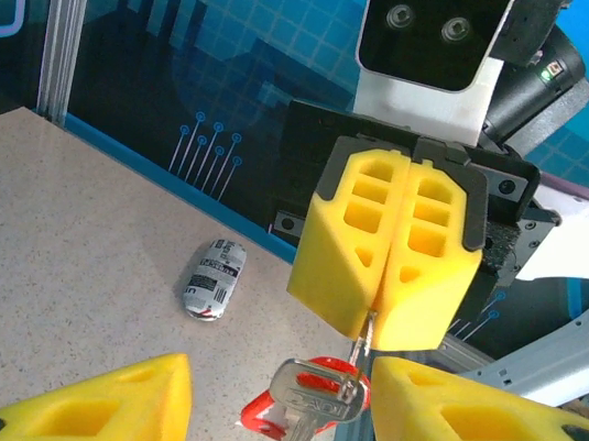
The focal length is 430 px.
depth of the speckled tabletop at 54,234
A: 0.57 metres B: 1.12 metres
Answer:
A
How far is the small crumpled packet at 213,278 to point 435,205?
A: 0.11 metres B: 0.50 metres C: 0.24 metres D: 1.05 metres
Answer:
B
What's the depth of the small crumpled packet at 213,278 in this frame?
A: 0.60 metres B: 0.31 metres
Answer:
A
